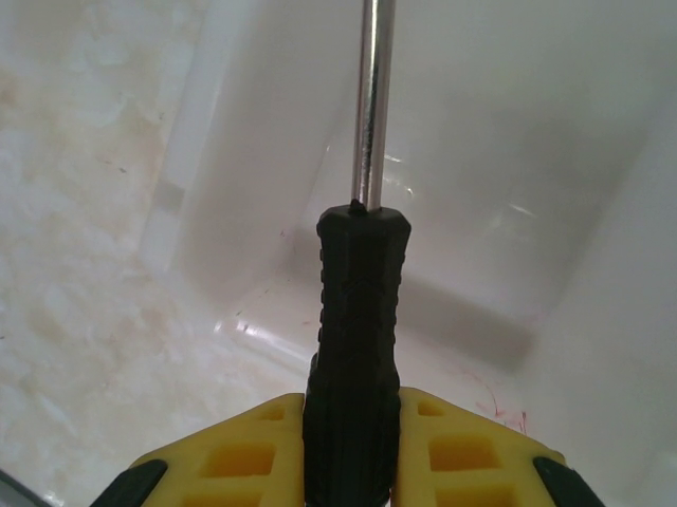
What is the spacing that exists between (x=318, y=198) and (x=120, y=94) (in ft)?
0.33

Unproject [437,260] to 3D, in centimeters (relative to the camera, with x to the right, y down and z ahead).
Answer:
(3.7, 0.1, 15.7)

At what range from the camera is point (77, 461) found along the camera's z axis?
22.0cm

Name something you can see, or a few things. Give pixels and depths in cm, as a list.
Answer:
- screwdriver (358, 317): 6.9 cm
- thin metal shaft (369, 107): 6.7 cm
- white bin (508, 137): 14.4 cm

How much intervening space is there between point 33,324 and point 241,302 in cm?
12.1

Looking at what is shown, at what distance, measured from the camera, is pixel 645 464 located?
15.1cm

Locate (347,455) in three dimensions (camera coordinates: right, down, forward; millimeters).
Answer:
(2, 35, 72)

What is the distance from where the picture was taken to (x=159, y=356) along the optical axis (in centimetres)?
19.6

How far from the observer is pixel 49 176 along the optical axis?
7.66 inches

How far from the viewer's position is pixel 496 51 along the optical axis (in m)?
0.14

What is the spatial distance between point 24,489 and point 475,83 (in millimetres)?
309

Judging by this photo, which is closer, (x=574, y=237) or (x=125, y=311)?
(x=574, y=237)

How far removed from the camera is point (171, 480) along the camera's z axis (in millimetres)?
58

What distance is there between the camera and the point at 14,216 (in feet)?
0.67

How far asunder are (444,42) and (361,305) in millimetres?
117

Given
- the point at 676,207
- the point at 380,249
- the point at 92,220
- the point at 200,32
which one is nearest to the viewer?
the point at 380,249

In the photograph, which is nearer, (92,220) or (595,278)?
(595,278)

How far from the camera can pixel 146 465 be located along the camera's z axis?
0.202ft
